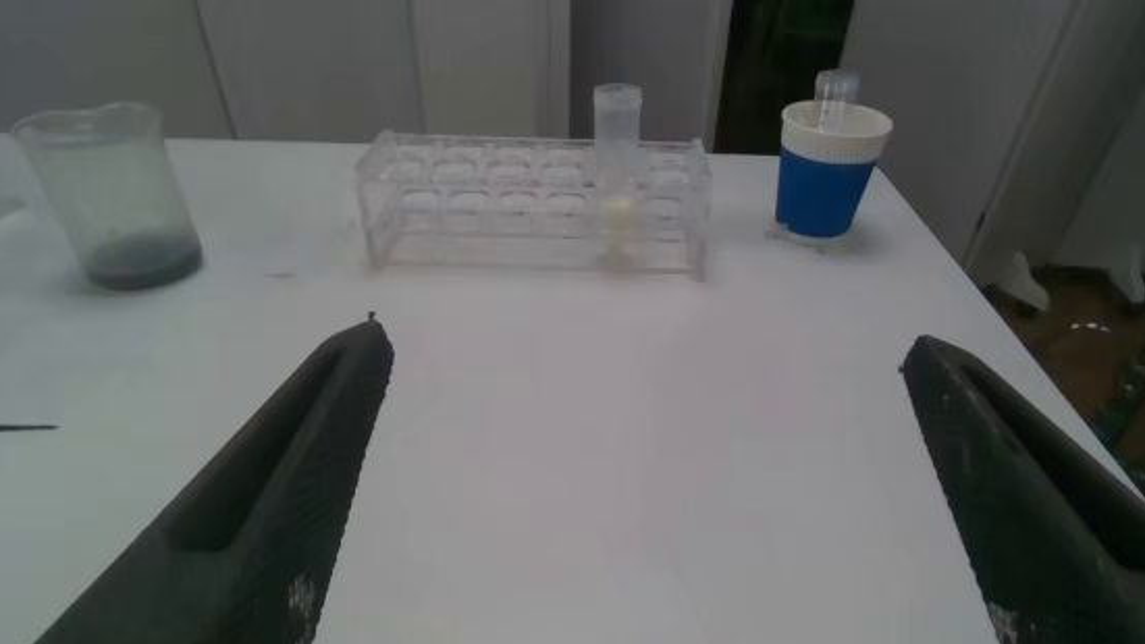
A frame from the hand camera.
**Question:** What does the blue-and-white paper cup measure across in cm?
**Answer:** 6.4

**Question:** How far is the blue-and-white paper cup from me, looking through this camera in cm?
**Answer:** 47.7

